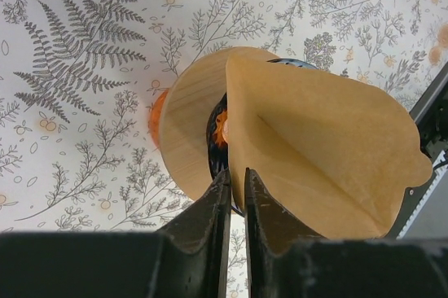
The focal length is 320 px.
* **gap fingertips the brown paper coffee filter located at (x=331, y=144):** 2.6 inches
